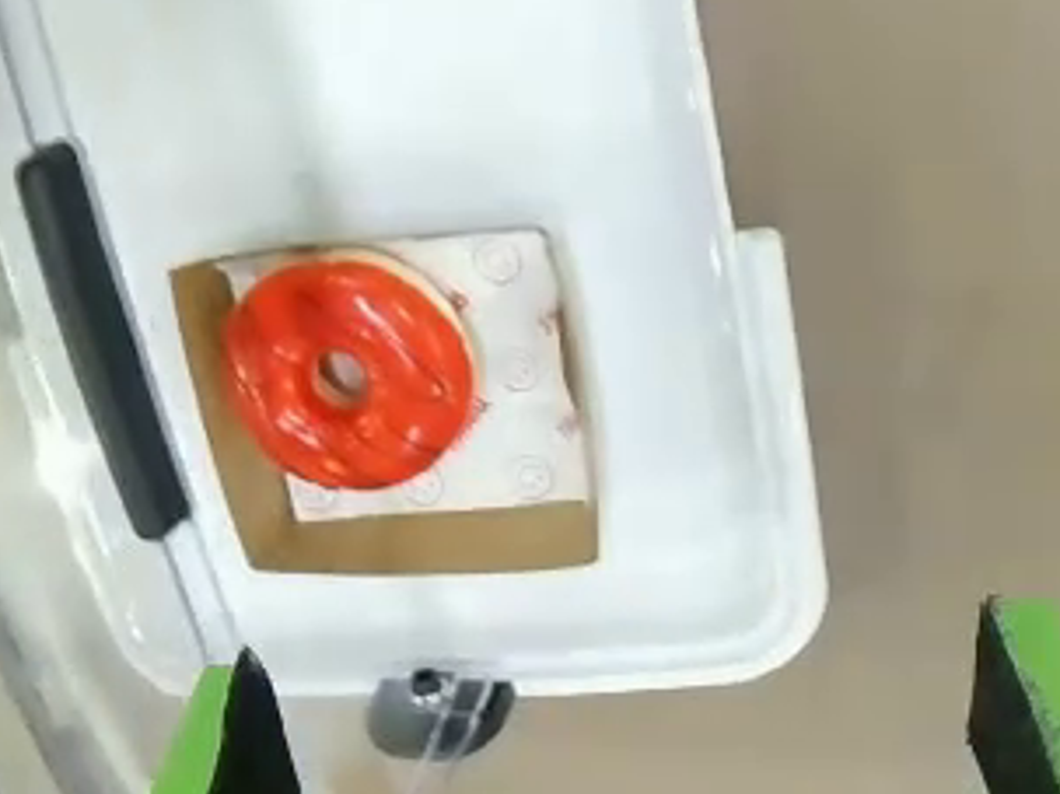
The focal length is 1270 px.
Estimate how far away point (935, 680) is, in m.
0.490
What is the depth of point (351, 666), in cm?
48.1
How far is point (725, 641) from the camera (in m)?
0.477
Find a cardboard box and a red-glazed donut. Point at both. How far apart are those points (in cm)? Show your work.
Cardboard box: pixel (540, 536), depth ≈ 45.2 cm
Red-glazed donut: pixel (348, 355), depth ≈ 42.4 cm
Offset across the image ≈ 9.4 cm
Depth offset = 45.2 − 42.4 = 2.8 cm
Straight-line distance = √(offset across the image² + depth offset²) = √(9.4² + 2.8²) = 9.8 cm
